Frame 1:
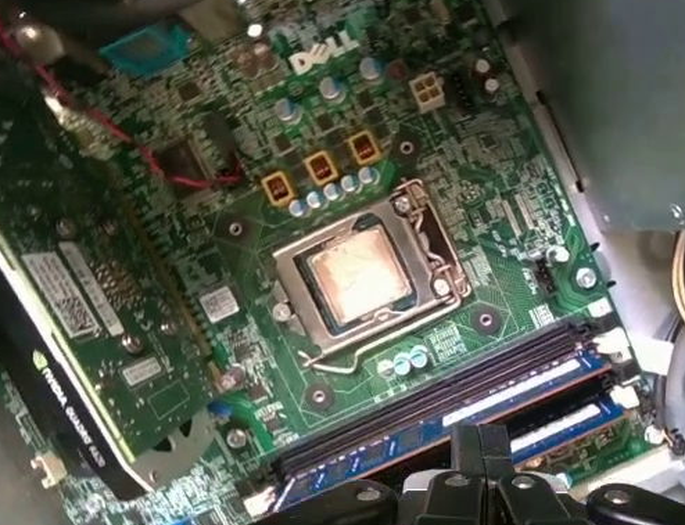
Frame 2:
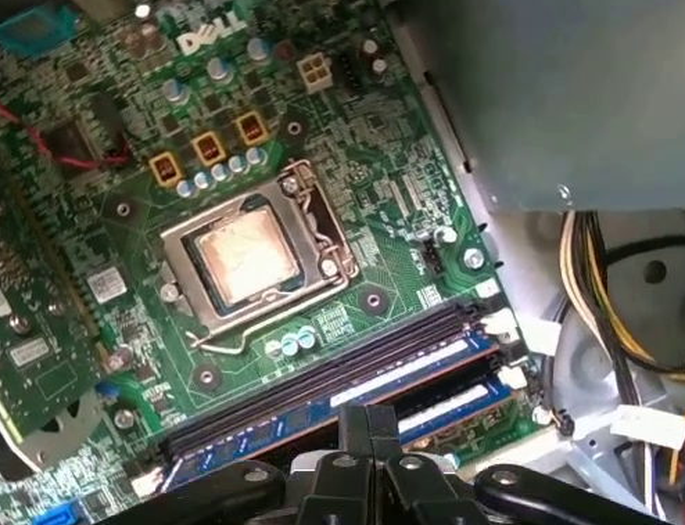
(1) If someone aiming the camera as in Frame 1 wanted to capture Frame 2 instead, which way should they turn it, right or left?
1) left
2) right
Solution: 2)
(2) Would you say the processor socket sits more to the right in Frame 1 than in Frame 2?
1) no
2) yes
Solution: 2)
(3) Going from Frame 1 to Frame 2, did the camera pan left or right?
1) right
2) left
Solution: 1)
